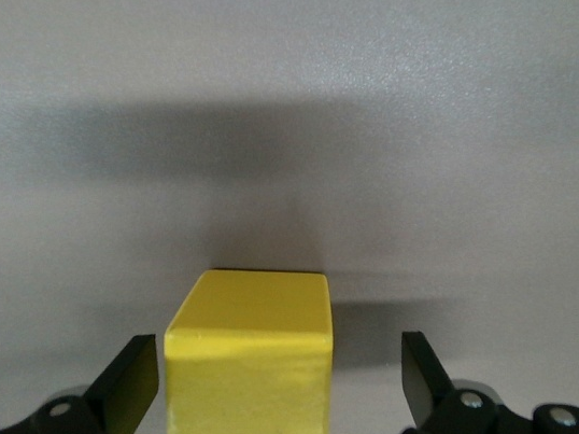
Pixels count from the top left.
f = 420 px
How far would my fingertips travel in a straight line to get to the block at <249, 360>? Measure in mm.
Around 45 millimetres

